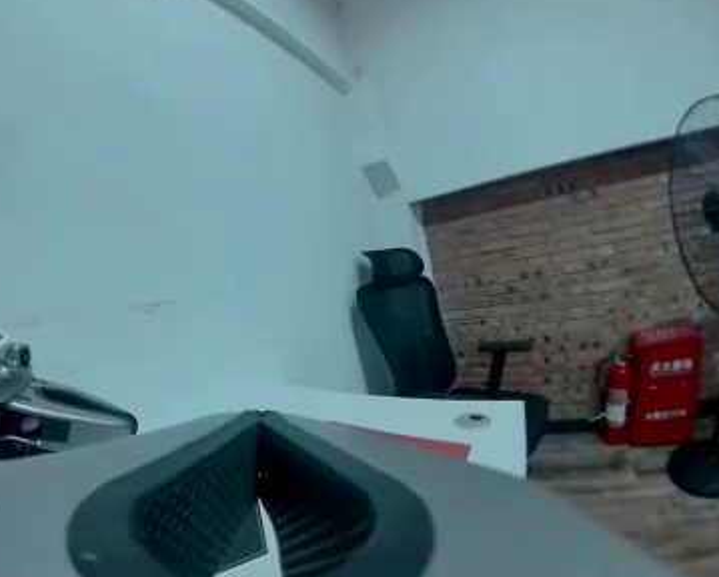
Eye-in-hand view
A straight line from the black office chair located at x=415, y=325 to pixel x=339, y=339 would be 15.3 inches long.
The estimated depth of the black office chair located at x=415, y=325 from the camera is 54.6 inches.
The range from the camera to pixel x=165, y=149 is 22.3 inches.
The actual distance between pixel x=333, y=257 and pixel x=61, y=421 is close to 43.1 inches.
The distance separating pixel x=297, y=105 and pixel x=165, y=149 is roughly 30.6 inches.
The camera depth at pixel x=421, y=103 is 65.5 inches.
Seen from the camera, of pixel x=333, y=257 and pixel x=61, y=421 the further one is pixel x=333, y=257.
